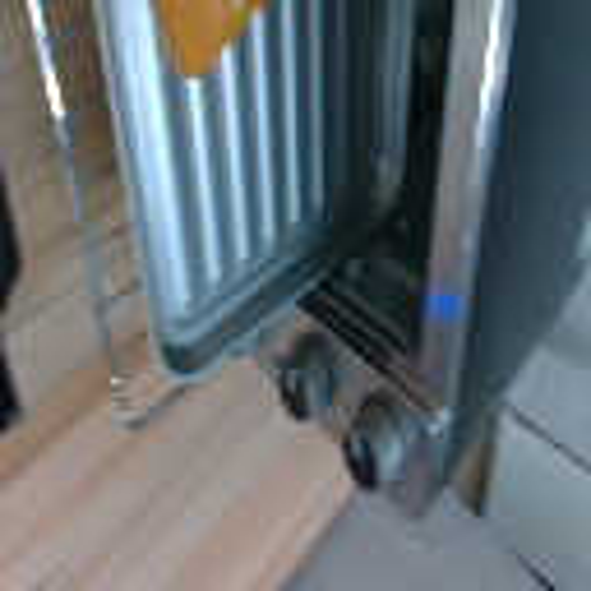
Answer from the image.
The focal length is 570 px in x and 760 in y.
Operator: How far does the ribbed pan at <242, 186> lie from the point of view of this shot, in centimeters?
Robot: 32.5 centimeters
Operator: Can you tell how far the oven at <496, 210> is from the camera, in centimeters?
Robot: 29.5 centimeters
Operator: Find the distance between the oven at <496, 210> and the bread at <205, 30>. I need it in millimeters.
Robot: 159 millimeters
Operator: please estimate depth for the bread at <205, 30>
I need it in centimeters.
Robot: 24.9 centimeters
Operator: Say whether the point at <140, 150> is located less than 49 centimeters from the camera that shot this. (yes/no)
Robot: yes
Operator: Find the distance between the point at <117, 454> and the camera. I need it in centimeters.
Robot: 42.5 centimeters
